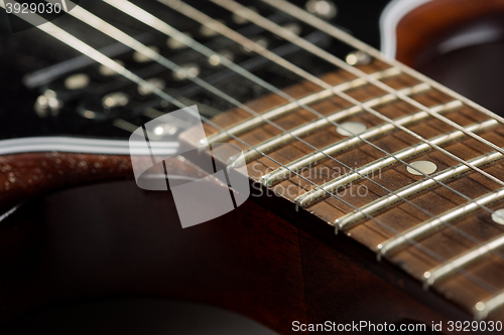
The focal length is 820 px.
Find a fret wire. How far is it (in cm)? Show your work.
Location: (388, 162)
Opposite edges: (295, 200), (493, 120)
Apparent size = √((493 − 295)² + (200 − 120)²) = 214 px
True size ≈ 5.2 cm
Distance from the camera = focal length × true size / apparent size = 820 × 5.2 / 214 = 19.9 cm
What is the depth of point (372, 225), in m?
0.19
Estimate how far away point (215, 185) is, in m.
0.20
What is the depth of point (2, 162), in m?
0.21
